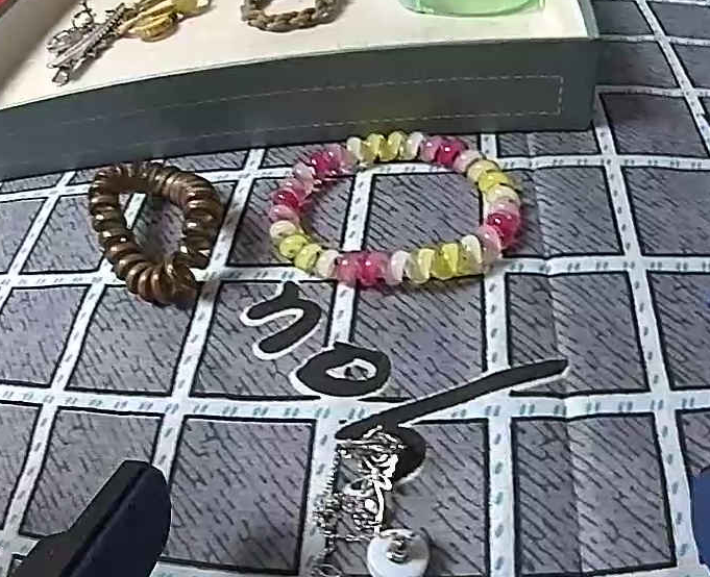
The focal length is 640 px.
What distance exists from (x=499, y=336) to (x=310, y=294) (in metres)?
0.05

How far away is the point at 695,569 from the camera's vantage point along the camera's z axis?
0.357ft

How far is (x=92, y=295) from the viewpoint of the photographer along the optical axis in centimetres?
18.5

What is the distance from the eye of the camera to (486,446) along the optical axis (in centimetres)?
13.7

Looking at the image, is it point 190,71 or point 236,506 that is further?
point 190,71

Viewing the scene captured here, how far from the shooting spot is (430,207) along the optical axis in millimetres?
187

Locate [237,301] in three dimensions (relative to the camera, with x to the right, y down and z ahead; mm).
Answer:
(-32, 4, 175)

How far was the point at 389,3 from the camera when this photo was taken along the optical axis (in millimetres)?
273

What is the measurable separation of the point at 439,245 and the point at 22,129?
0.537ft

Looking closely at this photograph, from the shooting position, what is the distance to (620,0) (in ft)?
0.86

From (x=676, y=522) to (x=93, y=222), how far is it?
17.7cm

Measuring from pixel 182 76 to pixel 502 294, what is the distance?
0.397ft

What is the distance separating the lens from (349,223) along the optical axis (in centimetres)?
18.8

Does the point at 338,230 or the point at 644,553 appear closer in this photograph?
the point at 644,553

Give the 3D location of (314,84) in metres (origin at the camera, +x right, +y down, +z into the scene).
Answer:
(-0.014, -0.064, 0.195)

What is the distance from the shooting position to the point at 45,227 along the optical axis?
0.691 feet

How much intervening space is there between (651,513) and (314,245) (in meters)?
0.11

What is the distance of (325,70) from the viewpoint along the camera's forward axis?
0.19m

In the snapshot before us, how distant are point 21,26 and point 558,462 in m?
0.36

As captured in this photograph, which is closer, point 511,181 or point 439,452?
point 439,452

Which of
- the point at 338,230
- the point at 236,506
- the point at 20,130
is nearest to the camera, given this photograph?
the point at 236,506

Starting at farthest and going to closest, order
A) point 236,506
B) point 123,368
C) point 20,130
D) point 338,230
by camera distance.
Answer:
point 20,130 > point 338,230 > point 123,368 > point 236,506

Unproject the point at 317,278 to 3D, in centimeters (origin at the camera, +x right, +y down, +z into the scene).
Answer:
(-1.0, -0.3, 17.6)
